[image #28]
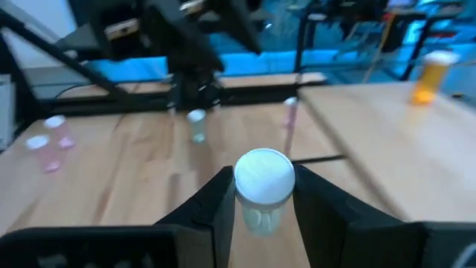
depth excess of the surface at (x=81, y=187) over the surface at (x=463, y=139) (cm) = 14
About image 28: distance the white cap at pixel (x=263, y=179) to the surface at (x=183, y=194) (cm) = 30
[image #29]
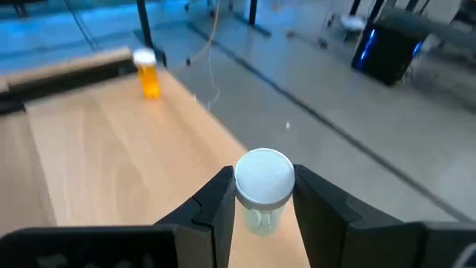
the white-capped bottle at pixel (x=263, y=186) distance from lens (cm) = 10
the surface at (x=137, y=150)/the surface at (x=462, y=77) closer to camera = surface at (x=137, y=150)
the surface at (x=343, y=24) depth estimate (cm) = 294
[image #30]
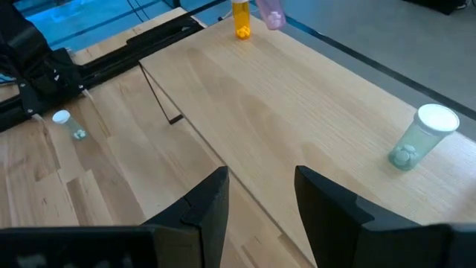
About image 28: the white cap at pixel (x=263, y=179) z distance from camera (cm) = 10
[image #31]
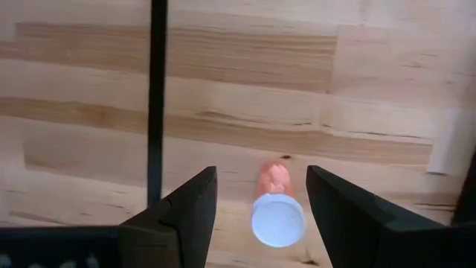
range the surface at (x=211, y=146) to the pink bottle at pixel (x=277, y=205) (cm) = 8
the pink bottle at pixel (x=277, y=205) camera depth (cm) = 12
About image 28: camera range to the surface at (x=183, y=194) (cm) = 37
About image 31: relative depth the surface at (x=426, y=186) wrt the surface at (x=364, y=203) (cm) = 10
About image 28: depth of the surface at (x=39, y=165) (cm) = 42
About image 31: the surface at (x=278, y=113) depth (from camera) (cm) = 17
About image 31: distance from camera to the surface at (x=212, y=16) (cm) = 16
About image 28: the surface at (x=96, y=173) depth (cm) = 41
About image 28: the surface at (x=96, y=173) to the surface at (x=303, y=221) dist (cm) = 42
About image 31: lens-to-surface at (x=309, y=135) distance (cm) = 17
